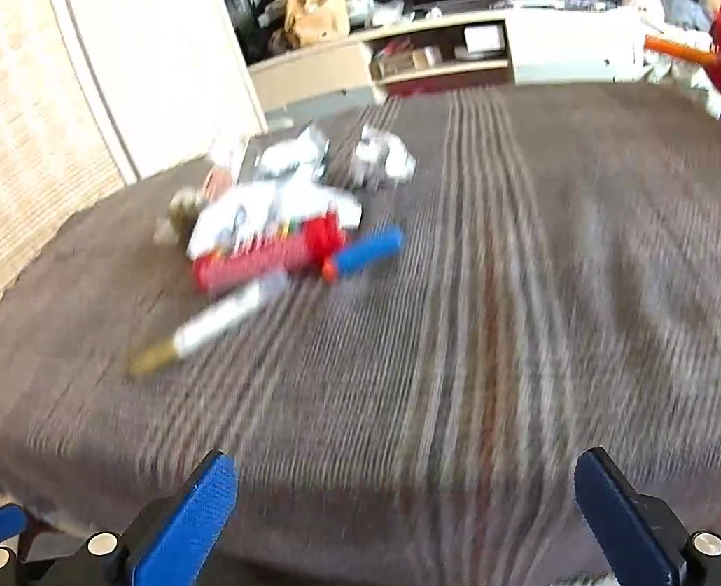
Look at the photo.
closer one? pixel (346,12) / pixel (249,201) Pixel (249,201) is nearer.
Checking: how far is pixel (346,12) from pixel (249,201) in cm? That's roughly 154.1 cm.
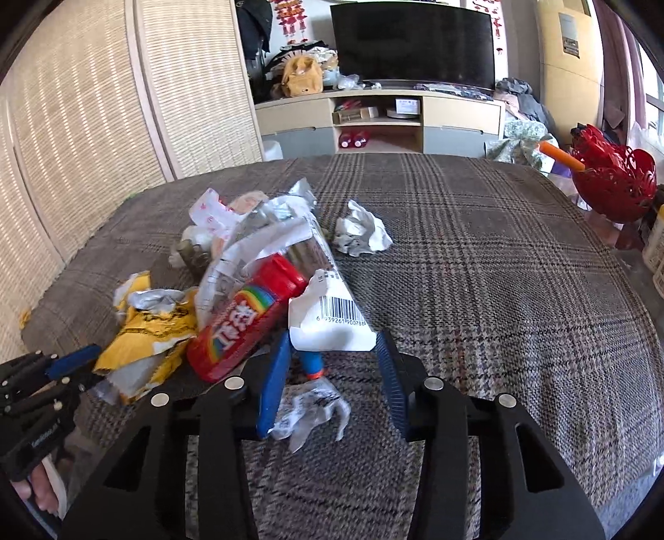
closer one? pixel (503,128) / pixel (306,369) Pixel (306,369) is nearer.
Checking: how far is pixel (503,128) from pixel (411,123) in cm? That's roughly 55.3 cm.
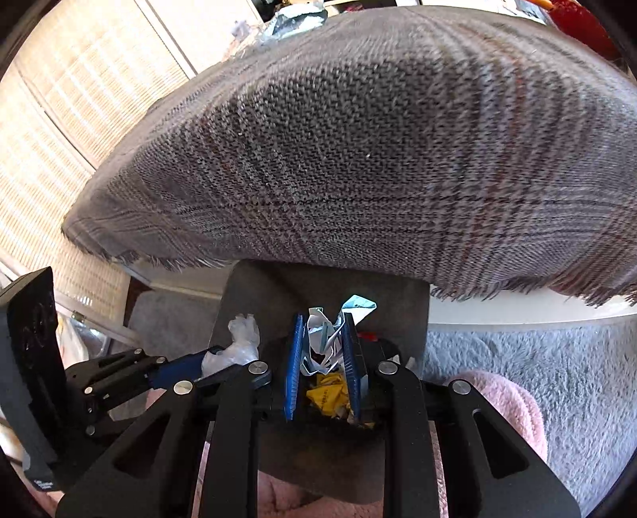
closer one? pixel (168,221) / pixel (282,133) Pixel (282,133) is nearer.
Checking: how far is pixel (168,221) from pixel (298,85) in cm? That's roughly 15.8 cm.
